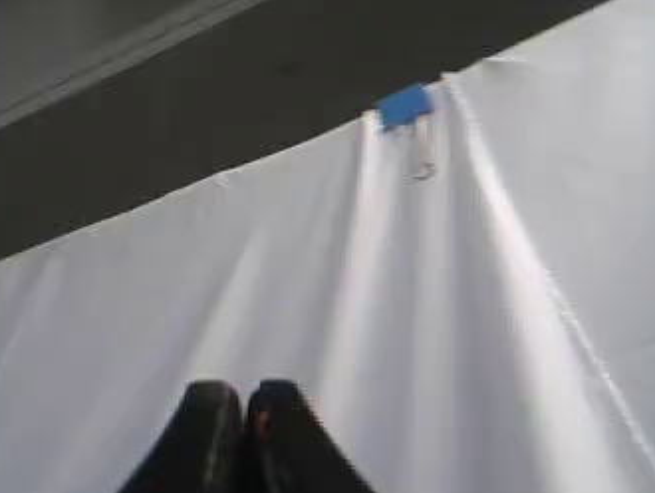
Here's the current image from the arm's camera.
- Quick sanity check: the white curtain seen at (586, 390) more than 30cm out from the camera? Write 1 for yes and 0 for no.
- 1
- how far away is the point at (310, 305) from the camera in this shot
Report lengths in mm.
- It's about 716mm away.
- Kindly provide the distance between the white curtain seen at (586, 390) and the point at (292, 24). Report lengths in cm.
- Straight line: 139.4cm.
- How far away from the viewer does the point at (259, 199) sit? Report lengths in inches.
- About 30.9in from the camera.
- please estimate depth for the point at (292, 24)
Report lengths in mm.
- I'd estimate 1913mm.
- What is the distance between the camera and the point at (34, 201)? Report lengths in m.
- Depth: 2.260m.
